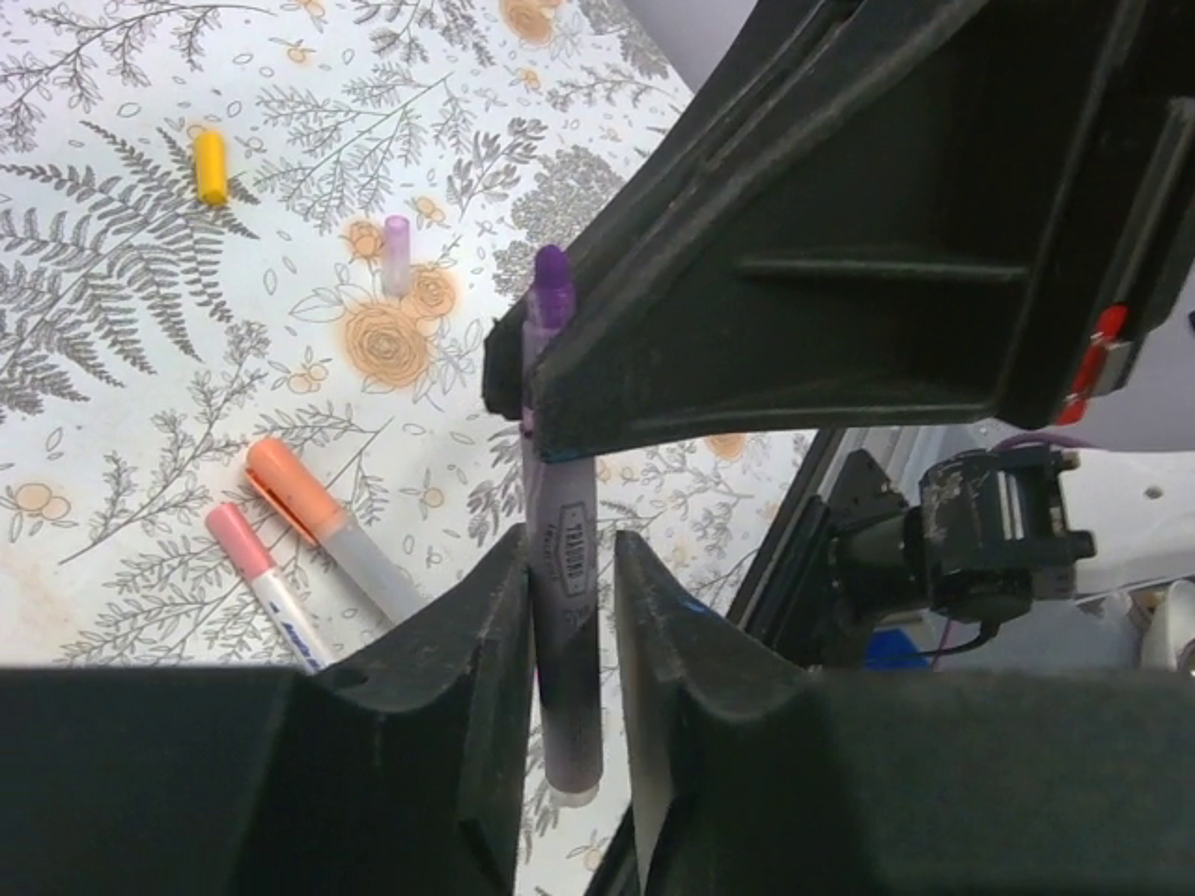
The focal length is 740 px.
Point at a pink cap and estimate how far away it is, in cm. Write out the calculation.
Pixel: (230, 527)
Edge pixels: (217, 509), (261, 573)
Size in the image = √((261 − 217)² + (573 − 509)²) = 78 px
Actual size ≈ 3.0 cm
Distance from the camera = focal length × actual size ÷ size in the image = 740 × 3.0 ÷ 78 = 28.5 cm
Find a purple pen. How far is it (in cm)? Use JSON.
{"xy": [562, 490], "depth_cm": 10.8}
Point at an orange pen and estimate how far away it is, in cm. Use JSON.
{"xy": [281, 476], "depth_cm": 28.2}
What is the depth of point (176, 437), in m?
0.283
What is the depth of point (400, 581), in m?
0.299
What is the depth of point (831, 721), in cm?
3.3
